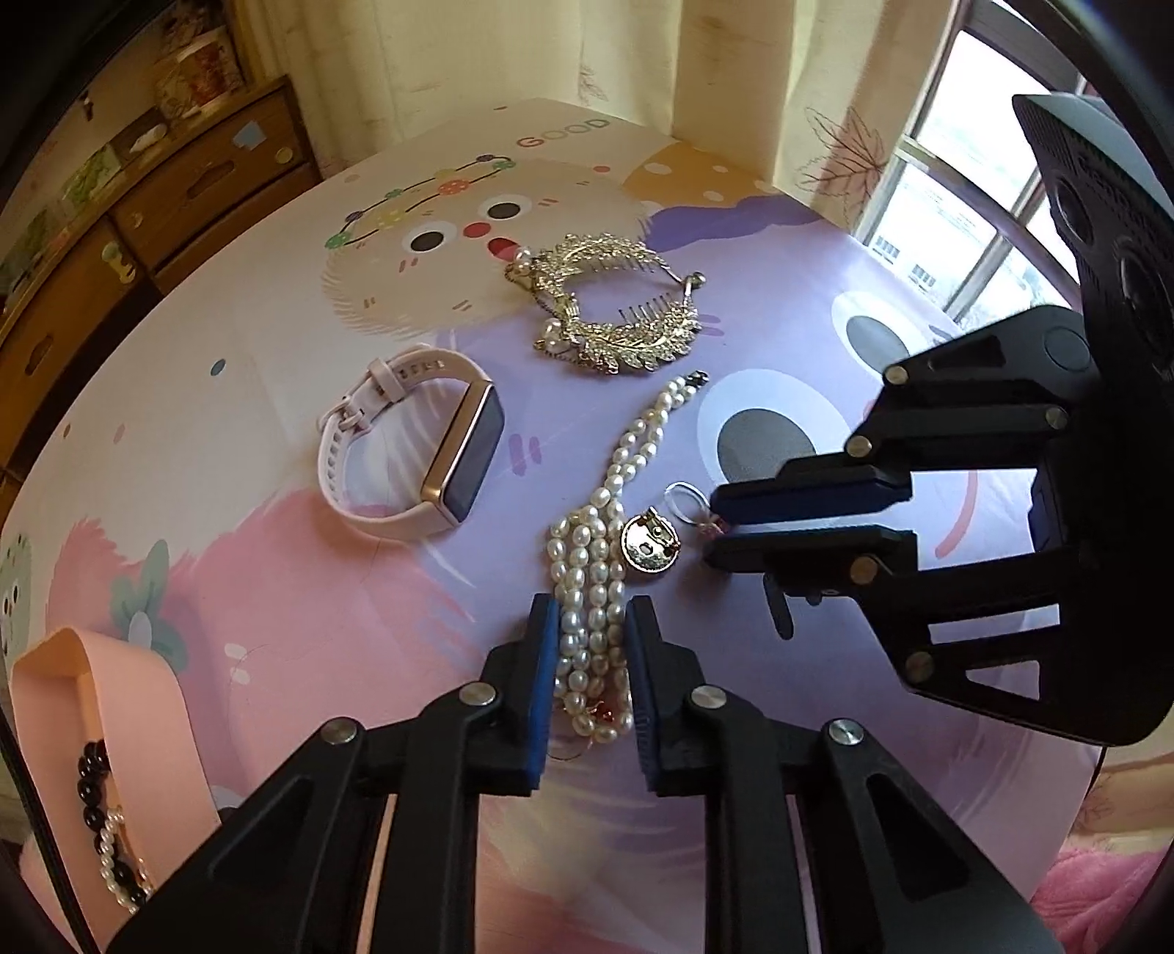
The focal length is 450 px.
Quick check: width of the charm seen at column 650, row 544? Answer: 19 mm
camera to the pink watch distance pls Answer: 123 mm
